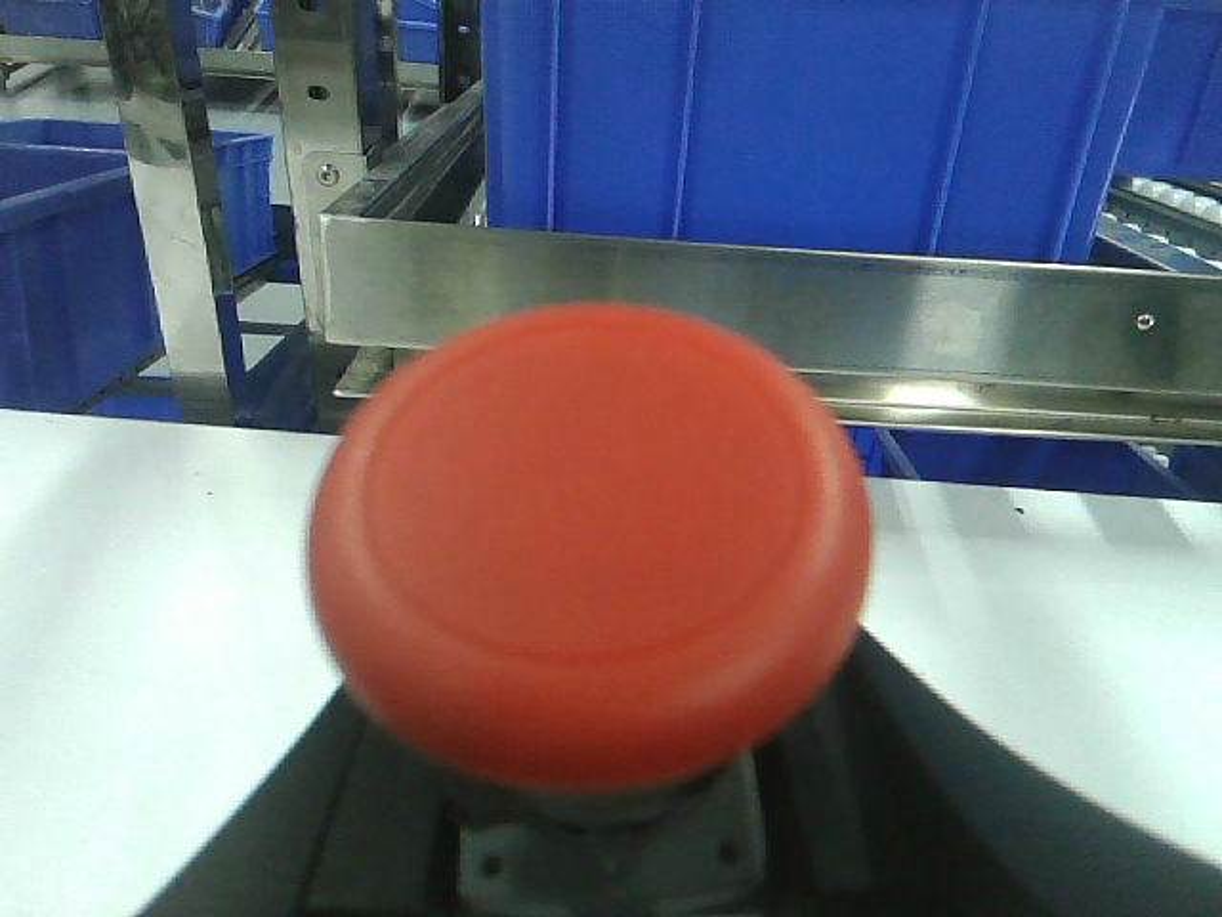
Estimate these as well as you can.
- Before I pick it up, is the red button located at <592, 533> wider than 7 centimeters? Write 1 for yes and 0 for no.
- 0
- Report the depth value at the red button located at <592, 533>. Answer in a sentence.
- Relative to the camera, the red button located at <592, 533> sits at a depth of 7.3 centimeters.
